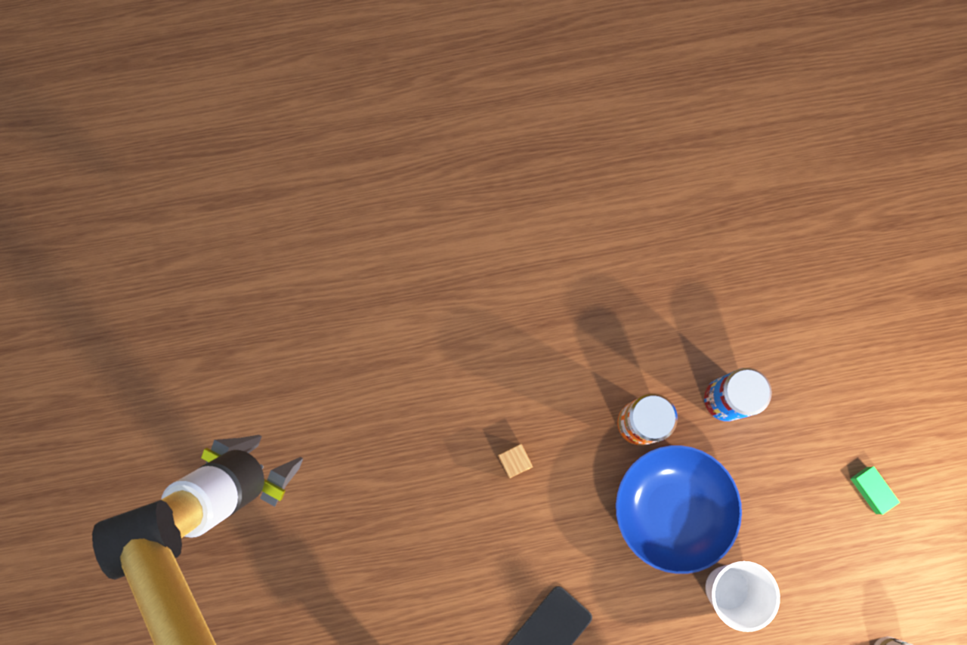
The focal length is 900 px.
The can at pixel (647, 419) is how far from the camera?
a: 64cm
b: 123cm
c: 33cm
b
Pixel (760, 381) is how far from the camera?
a: 124cm
b: 270cm
c: 57cm
a
The bowl at pixel (678, 509) is how far from the camera?
a: 132cm
b: 233cm
a
The cup at pixel (743, 595) is how far from the camera?
a: 130cm
b: 64cm
c: 31cm
a
Pixel (874, 501) is how far from the camera?
a: 699cm
b: 228cm
c: 400cm
d: 130cm
d
Pixel (622, 520) is how far from the camera?
a: 66cm
b: 129cm
c: 254cm
d: 500cm
b
From the camera, how far is pixel (188, 550)?
a: 132cm
b: 71cm
a
